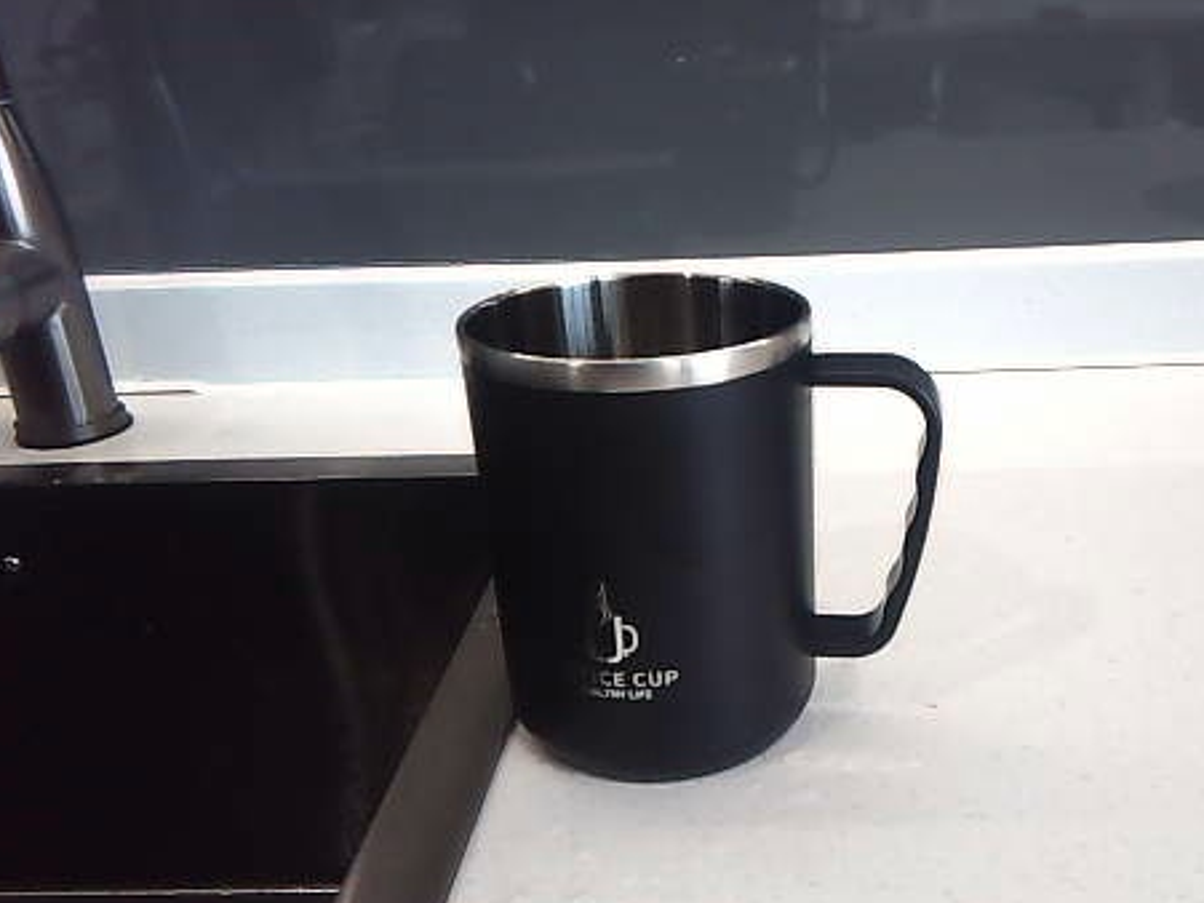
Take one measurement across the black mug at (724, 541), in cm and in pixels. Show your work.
Actual span ≈ 12.1 cm
Opposite edges: (684, 274), (757, 754)
Apparent span = √((757 - 684)² + (754 - 274)²) = 486 px
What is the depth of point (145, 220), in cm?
59.2
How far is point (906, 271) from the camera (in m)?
0.581
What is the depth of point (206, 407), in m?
0.582
